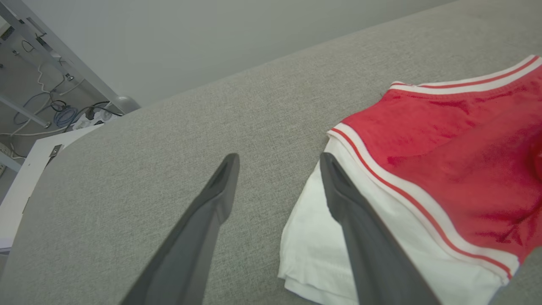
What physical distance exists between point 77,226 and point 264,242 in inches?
7.86

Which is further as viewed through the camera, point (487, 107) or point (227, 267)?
point (487, 107)

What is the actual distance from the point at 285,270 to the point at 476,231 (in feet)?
0.44

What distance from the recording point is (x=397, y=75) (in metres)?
0.23

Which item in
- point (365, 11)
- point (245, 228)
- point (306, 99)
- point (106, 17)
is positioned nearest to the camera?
point (245, 228)

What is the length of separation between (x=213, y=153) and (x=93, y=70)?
44.4 cm

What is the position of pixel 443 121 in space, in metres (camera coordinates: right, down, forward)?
(0.157, -0.023, 0.183)

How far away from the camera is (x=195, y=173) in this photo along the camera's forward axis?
20.7 cm

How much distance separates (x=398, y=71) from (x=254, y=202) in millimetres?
219

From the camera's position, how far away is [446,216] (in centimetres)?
13.4

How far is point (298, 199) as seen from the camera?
6.77 inches

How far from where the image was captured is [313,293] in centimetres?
14.0

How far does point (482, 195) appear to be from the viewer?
0.442 ft

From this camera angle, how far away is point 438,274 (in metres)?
0.13

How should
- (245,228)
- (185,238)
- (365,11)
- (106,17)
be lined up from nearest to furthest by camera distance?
(185,238) < (245,228) < (106,17) < (365,11)

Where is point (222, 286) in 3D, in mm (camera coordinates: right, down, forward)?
(-35, 105, 151)

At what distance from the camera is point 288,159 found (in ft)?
0.64

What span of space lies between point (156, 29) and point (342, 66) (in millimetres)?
388

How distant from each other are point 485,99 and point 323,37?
1.389 ft

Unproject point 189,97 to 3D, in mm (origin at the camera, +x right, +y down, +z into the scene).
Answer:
(-115, -70, 295)

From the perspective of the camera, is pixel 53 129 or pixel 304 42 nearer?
pixel 304 42

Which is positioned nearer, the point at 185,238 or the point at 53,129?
the point at 185,238

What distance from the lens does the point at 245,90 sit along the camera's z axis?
0.893ft
